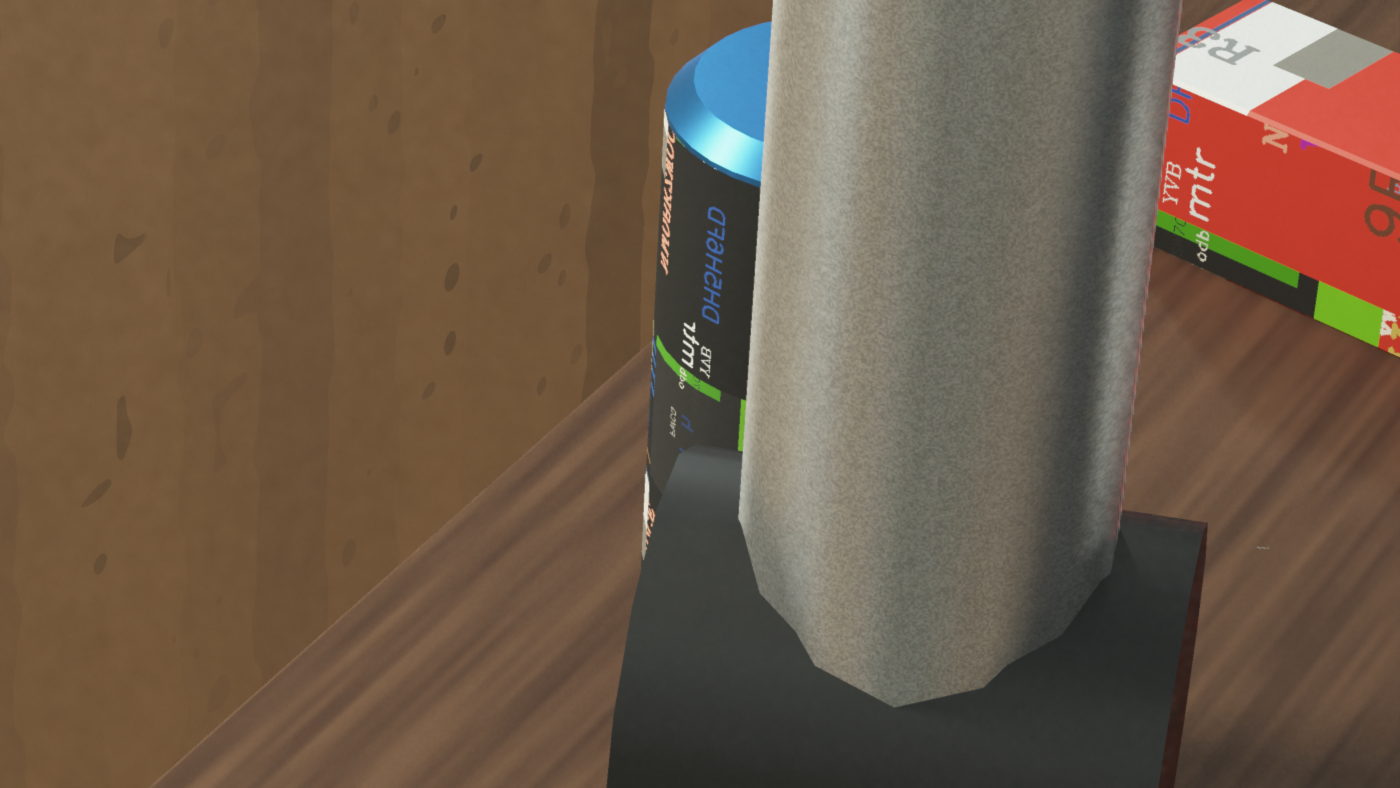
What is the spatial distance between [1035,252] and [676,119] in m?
0.135

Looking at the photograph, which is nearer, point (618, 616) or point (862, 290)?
point (862, 290)

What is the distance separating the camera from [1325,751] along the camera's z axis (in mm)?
767

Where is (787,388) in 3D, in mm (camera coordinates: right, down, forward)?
(11, -1, 569)

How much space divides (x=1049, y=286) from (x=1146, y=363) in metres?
0.324

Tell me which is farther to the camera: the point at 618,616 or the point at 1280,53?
the point at 1280,53

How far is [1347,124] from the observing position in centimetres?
87.7

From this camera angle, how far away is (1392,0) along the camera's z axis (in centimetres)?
101.0

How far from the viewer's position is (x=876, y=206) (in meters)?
0.546

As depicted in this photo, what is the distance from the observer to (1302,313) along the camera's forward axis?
2.919ft

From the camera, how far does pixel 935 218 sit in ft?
1.784

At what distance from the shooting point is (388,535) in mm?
1464

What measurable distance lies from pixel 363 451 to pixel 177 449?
11.7cm

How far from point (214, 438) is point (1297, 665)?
1.992 ft

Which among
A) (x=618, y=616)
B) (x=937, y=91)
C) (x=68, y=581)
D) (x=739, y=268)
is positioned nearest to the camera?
(x=937, y=91)

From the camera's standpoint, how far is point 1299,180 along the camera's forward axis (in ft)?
2.878

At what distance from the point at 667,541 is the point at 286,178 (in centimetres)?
75.5

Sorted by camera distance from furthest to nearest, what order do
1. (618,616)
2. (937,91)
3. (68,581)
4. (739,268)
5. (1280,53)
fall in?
(68,581) > (1280,53) > (618,616) > (739,268) > (937,91)

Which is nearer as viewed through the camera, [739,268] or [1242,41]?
[739,268]

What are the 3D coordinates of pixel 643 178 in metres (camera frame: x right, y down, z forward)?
(-0.019, -0.074, 1.558)

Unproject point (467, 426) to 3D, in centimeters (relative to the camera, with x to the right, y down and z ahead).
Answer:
(-7.7, 1.1, 149.2)

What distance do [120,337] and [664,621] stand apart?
70.9cm

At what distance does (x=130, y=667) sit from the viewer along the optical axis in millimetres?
1338
